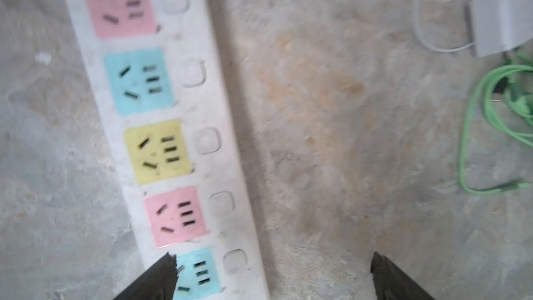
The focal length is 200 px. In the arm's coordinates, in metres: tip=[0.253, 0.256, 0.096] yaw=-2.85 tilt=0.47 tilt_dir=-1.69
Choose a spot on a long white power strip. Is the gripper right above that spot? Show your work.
Long white power strip: pixel (226, 174)
Going straight down, the gripper lands at: (255, 224)
Gap right in the picture ~ -0.021 m
Gap up in the picture ~ 0.035 m
Picture right, in the arm's axes = (cos(yaw), sin(yaw)) = (cos(-2.85), sin(-2.85)) = (-0.958, -0.287)
Picture up, in the arm's axes = (-sin(yaw), cos(yaw)) = (0.287, -0.958)
Move = gap right * picture right + gap up * picture up = -0.021 * (-0.958, -0.287) + 0.035 * (0.287, -0.958) = (0.030, -0.028) m
New position = tip + move = (0.253, 0.256) + (0.030, -0.028) = (0.283, 0.228) m
Distance to move = sqrt(0.030**2 + (-0.028)**2) = 0.041 m
Lined up (within 0.02 m)? 0.041 >= 0.02, so no
